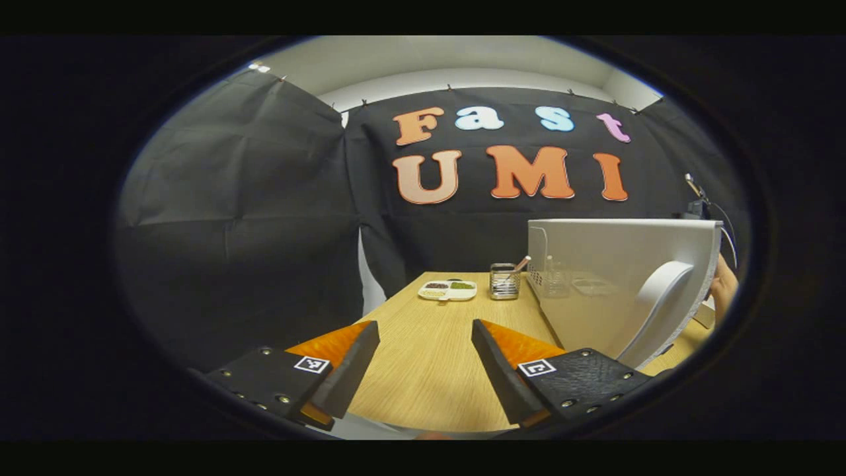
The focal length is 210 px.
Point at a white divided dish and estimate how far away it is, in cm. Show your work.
Pixel: (448, 289)
Edge pixels: (418, 290), (476, 290)
Apparent span = 476 - 418 = 58 px
Real span ~ 17.0 cm
Depth = focal length * real span / apparent span = 210 * 17.0 / 58 = 61.6 cm
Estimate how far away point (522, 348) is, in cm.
9.6
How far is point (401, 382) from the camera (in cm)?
22.2
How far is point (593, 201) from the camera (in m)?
0.72
